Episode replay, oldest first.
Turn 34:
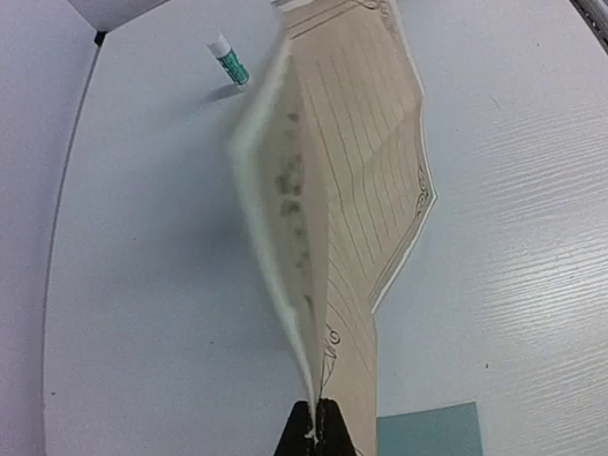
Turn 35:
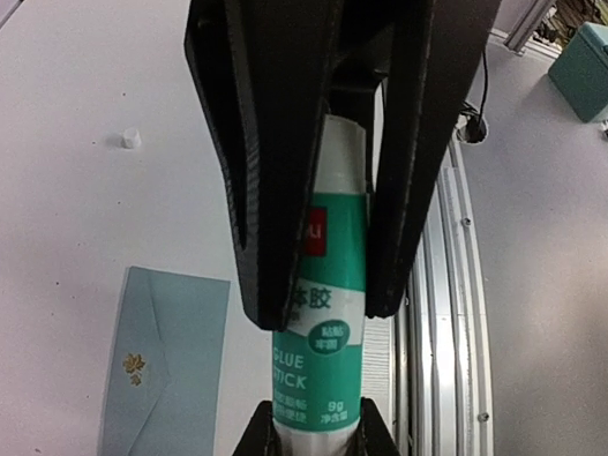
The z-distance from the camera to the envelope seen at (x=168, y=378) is 13.9in.
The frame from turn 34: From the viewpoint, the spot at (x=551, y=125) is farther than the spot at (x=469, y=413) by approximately 1.9in.
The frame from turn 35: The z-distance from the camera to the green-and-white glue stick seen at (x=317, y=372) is 2.8in.
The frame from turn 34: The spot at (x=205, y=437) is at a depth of 12.1in.
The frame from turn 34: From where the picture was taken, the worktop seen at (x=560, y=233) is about 10.5in away.
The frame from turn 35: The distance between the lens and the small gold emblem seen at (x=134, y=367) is 13.8in.
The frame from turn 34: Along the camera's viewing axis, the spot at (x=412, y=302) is 11.5in out.
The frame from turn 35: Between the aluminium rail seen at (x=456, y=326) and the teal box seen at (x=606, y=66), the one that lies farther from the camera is the teal box.
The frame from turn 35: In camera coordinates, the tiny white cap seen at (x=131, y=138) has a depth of 17.4in.
